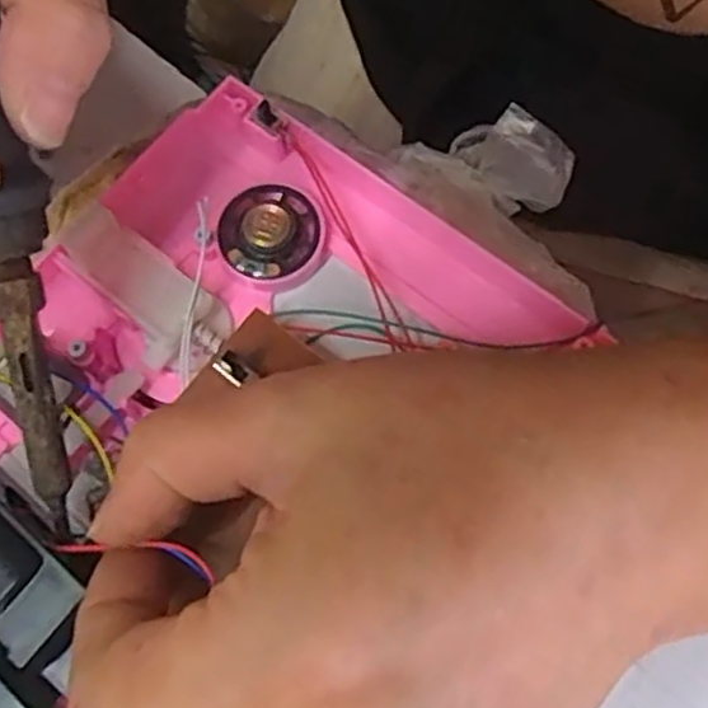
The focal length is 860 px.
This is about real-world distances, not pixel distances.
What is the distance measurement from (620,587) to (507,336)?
88 mm

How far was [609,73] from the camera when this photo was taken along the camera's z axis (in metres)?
0.30

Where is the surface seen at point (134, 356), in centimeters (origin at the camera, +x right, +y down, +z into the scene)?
(-6.0, -0.1, 23.2)

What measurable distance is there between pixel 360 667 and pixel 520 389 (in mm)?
54

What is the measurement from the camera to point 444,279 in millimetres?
236

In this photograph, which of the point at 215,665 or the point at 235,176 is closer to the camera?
the point at 215,665

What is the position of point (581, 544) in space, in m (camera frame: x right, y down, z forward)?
(0.037, 0.030, 0.149)

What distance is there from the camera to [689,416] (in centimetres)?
15.8

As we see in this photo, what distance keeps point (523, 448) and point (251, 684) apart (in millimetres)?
57

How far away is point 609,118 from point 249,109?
139 millimetres

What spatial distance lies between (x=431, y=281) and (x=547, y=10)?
0.13m

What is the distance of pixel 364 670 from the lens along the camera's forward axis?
13.1 centimetres

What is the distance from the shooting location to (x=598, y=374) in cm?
16.4

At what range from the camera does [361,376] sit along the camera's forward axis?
163 mm

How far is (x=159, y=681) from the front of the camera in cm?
13.9

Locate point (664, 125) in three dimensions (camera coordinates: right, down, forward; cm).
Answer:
(10.9, -8.2, 30.0)

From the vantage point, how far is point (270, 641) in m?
0.13

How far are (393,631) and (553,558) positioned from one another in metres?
0.03

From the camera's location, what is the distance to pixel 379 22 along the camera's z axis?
0.35 m
